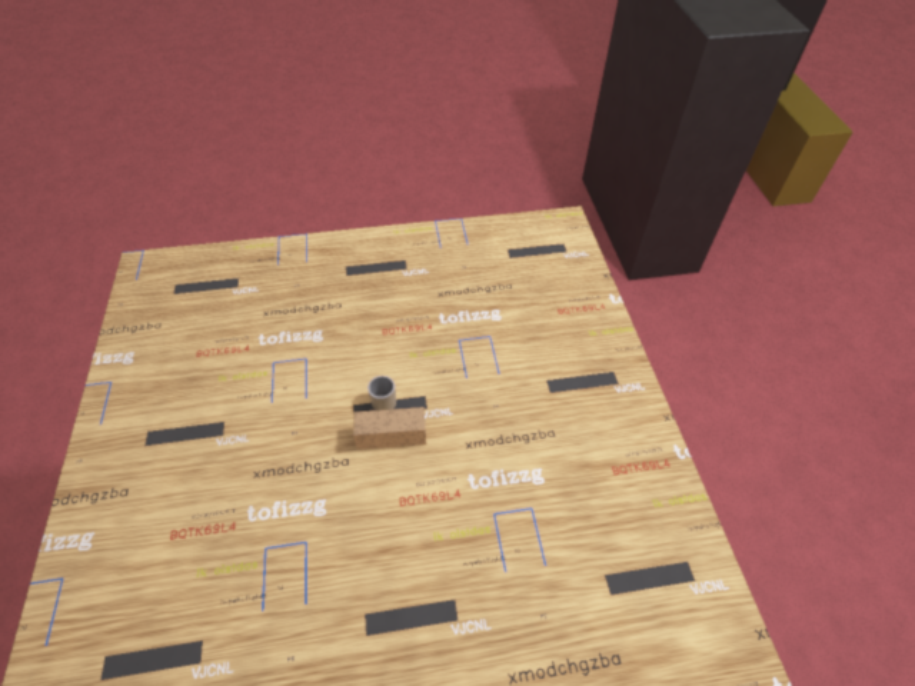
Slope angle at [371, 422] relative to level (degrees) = 0°
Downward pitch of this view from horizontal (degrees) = 52°
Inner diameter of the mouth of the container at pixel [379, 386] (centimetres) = 3 cm
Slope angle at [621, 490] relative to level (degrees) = 0°
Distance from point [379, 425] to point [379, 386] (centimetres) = 7 cm
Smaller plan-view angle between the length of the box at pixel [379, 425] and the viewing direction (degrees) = 85°
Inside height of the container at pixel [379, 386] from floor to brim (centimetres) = 3 cm
